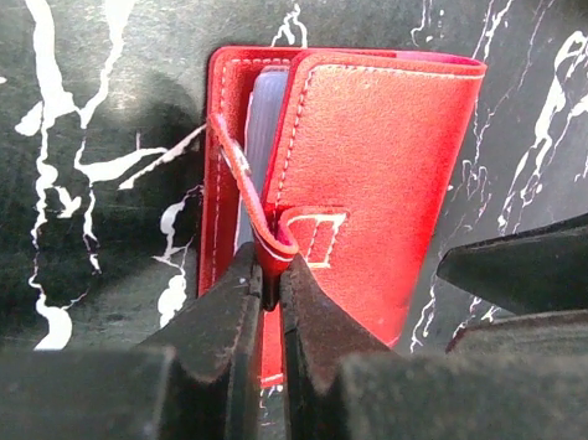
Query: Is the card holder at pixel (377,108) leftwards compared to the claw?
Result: no
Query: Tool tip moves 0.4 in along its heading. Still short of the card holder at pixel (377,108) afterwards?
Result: yes
